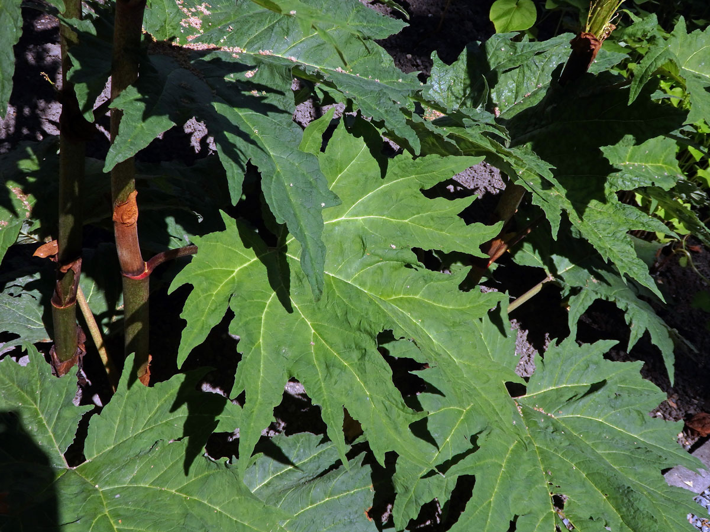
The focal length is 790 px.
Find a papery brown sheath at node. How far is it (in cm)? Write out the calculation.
Position in the image: (71, 361)
Opposite edges: (52, 375), (85, 334)
Apparent span = sqrt((85 - 52)^2 + (375 - 334)^2) = 53 px
Physical span: about 5.5 cm
Depth = focal length * physical span / apparent span = 790 * 5.5 / 53 = 82.0 cm
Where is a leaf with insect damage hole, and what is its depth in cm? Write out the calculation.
Position in the image: (347, 298)
Opposite edges: (239, 443), (464, 159)
Apparent span = sqrt((464 - 239)^2 + (443 - 159)^2) = 362 px
Physical span: about 34.3 cm
Depth = focal length * physical span / apparent span = 790 * 34.3 / 362 = 74.9 cm
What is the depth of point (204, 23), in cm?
69.5
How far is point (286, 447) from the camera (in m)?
0.873
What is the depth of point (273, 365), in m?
0.708
